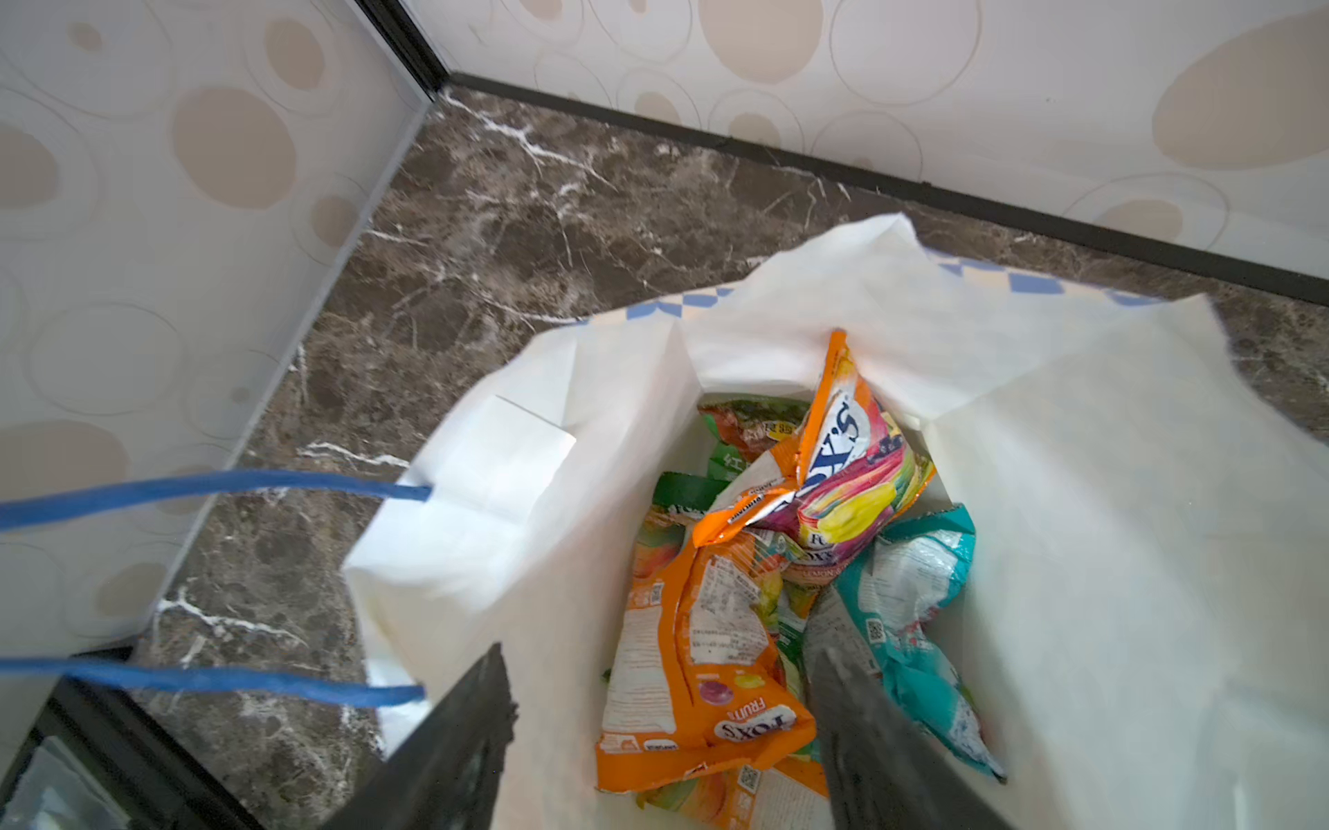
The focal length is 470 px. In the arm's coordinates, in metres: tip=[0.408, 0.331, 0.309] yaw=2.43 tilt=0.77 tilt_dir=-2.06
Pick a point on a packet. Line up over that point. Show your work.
Packet: pixel (703, 710)
Spot straight below the gripper: (730, 602)
Offset right in the image ≈ -0.014 m
Offset up in the image ≈ -0.048 m
Image right, in the arm's axes = (cos(yaw), sin(yaw)) = (cos(2.43), sin(2.43)) = (-0.757, 0.653)
Image up, in the arm's axes = (-sin(yaw), cos(yaw)) = (-0.653, -0.757)
Move = offset right * image right + offset up * image up = -0.014 * (-0.757, 0.653) + (-0.048) * (-0.653, -0.757) = (0.042, 0.027) m
Goal = tip + move = (0.408, 0.331) + (0.042, 0.027) = (0.450, 0.358) m
Length of the move = sqrt(0.042^2 + 0.027^2) = 0.050 m
Lined up already (within 0.02 m)? 0.050 >= 0.02, so no
